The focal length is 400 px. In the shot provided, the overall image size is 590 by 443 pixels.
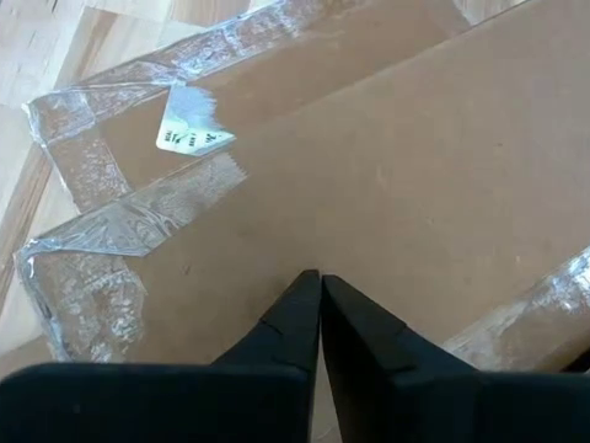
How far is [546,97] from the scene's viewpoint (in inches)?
5.59

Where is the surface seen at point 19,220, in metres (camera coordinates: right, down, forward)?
(-0.110, 0.000, 0.153)

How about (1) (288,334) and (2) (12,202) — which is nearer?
(1) (288,334)

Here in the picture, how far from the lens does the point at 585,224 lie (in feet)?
0.44

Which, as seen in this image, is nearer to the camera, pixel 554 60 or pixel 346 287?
pixel 346 287

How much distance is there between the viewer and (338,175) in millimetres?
125

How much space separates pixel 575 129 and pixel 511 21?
46mm

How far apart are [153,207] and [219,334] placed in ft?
0.14

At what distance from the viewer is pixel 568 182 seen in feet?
0.45

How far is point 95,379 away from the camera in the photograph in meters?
0.03

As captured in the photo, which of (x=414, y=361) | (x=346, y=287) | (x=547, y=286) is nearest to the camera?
(x=414, y=361)

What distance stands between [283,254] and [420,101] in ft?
0.23

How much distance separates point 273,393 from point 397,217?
0.316 ft

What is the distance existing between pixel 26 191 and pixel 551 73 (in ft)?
0.67

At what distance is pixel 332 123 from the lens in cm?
12.8

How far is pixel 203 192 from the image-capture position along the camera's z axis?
0.395ft

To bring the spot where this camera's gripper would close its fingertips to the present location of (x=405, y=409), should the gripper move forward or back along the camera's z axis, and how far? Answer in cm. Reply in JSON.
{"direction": "back", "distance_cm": 5.9}

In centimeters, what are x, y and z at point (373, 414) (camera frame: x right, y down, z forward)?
(1.2, 3.1, 6.3)

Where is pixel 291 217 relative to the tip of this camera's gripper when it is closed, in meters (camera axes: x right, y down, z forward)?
(-0.007, -0.021, 0.011)

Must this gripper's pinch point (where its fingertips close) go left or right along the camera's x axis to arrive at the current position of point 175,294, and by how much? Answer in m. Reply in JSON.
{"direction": "left", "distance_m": 0.041}

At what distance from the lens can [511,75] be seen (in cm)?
14.2

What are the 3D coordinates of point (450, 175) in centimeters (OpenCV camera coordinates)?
(5.0, -1.5, 12.9)

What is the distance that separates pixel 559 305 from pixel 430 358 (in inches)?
3.52

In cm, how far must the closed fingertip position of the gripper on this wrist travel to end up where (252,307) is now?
2.0

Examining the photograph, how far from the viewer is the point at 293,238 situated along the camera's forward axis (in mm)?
119

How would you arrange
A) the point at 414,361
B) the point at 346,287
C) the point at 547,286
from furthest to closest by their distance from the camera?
the point at 547,286 > the point at 346,287 > the point at 414,361

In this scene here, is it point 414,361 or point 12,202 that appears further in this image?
point 12,202
